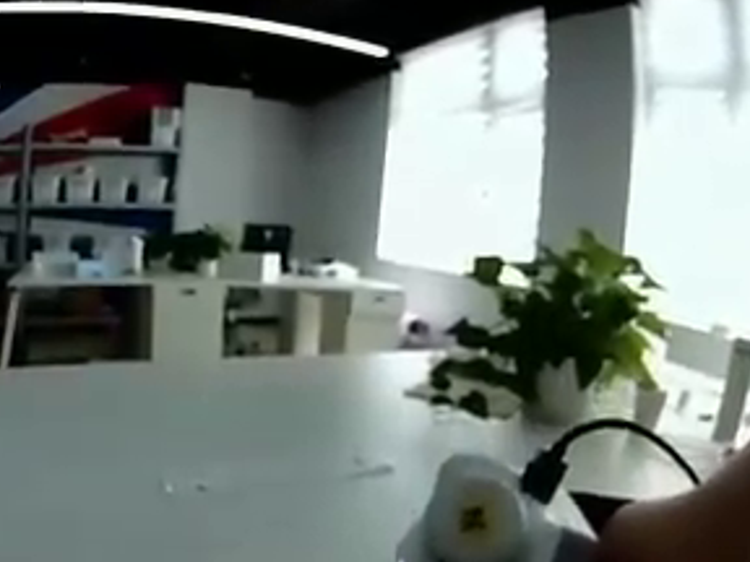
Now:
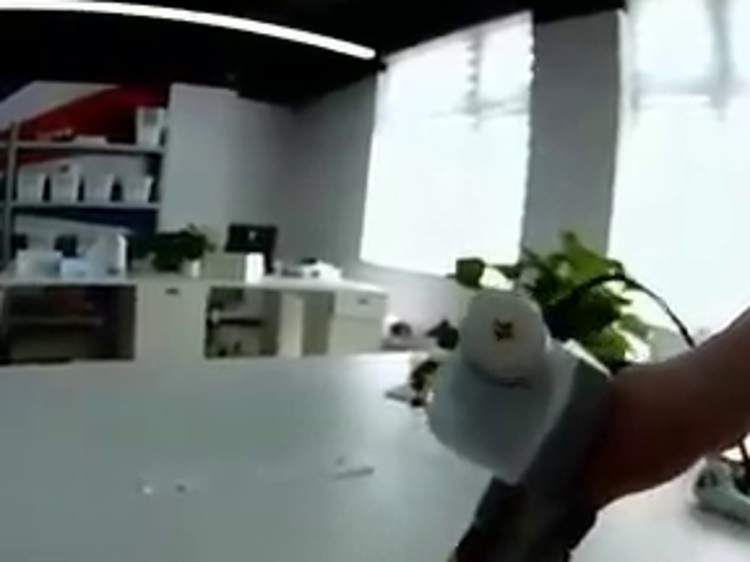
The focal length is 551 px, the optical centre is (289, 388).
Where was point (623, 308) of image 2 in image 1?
[641, 305]
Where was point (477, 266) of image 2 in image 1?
[496, 264]
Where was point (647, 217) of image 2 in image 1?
[663, 213]
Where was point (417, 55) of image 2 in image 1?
[431, 53]
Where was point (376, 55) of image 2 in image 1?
[389, 54]
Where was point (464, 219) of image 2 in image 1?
[481, 217]
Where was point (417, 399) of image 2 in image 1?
[438, 397]
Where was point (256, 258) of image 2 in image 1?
[272, 258]
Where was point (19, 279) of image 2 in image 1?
[35, 281]
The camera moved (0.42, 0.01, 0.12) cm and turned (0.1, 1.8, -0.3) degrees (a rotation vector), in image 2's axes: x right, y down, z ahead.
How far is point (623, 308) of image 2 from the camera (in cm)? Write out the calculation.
Match in image 1: (641, 305)
Lens distortion: too large to triangulate
Depth ≈ 92.6 cm
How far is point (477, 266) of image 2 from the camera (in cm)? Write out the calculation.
Match in image 1: (496, 264)
Lens distortion: too large to triangulate
Depth ≈ 98.3 cm
